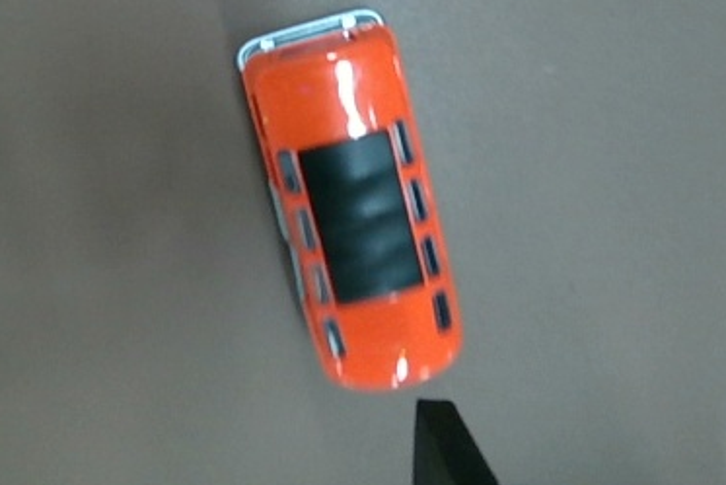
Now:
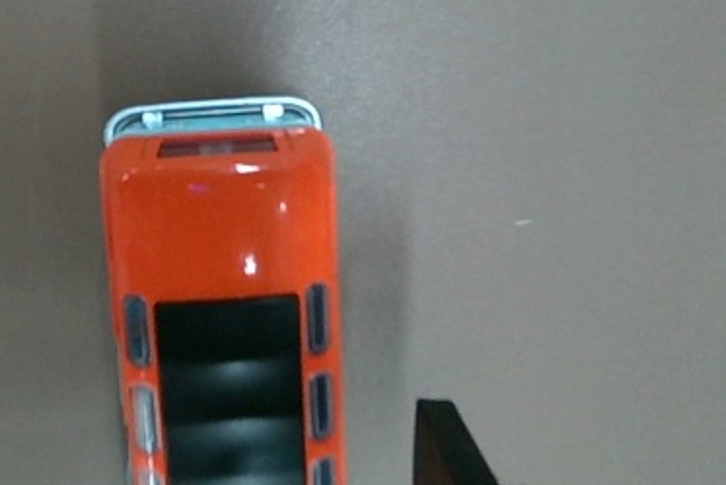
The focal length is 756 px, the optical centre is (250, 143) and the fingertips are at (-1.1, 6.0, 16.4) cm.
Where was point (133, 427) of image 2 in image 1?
[297, 237]
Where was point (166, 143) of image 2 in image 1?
[282, 51]
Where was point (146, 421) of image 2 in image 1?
[305, 230]
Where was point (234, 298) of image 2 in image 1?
[347, 138]
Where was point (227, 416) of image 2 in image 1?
[357, 217]
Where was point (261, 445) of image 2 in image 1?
[383, 232]
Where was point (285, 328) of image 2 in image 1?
[383, 152]
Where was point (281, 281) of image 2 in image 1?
[375, 122]
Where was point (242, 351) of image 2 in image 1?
[358, 172]
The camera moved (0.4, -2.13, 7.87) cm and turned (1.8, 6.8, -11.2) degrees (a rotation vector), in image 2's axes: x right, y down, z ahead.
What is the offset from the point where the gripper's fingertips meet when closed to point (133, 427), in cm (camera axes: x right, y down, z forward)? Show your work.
Match in image 1: (297, 237)
Lens distortion: small
Without the rotation = (297, 237) rotated by (-1.8, -6.8, 11.2) degrees = (186, 260)
Shift in y = 260 - 427 = -167 px
Pixels from centre = 260 - 143 = 117 px
Depth = (focal length * move down - pixels from centre * move ahead) / shift = (756 * (-2.13) - 117 * 7.87) / (-167) = (-1610.28 - 920.79) / (-167) = -2531.07 / (-167) = 15.2 cm
Right of the camera = (x - centre x) * depth / focal length = (133 - 250) * 15.2 / 756 = -2.4 cm
Down from the camera = (y - centre y) * depth / focal length = (427 - 143) * 15.2 / 756 = 5.7 cm
From the fingertips = (right, down, depth) - fingertips = (-2.4, 5.7, 15.2) - (-1.1, 6.0, 16.4) = (-1.3, -0.3, -1.2) cm
If I closed now, would that point be between the fingertips? yes
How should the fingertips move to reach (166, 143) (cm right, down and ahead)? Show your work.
Match in image 1: (282, 51)
Lens distortion: small
Without the rotation = (282, 51) rotated by (-1.8, -6.8, 11.2) degrees = (208, 74)
Shift in y = 74 - 143 = -69 px
Pixels from centre = 74 - 143 = -69 px
Depth = (focal length * move down - pixels from centre * move ahead) / shift = (756 * (-2.13) - (-69) * 7.87) / (-69) = (-1610.28 - (-543.03)) / (-69) = -1067.25 / (-69) = 15.5 cm
Right of the camera = (x - centre x) * depth / focal length = (166 - 250) * 15.5 / 756 = -1.7 cm
Down from the camera = (y - centre y) * depth / focal length = (143 - 143) * 15.5 / 756 = 0.0 cm
From the fingertips = (right, down, depth) - fingertips = (-1.7, 0.0, 15.5) - (-1.1, 6.0, 16.4) = (-0.6, -6.0, -0.9) cm
If I closed now, would that point be between the fingertips? no
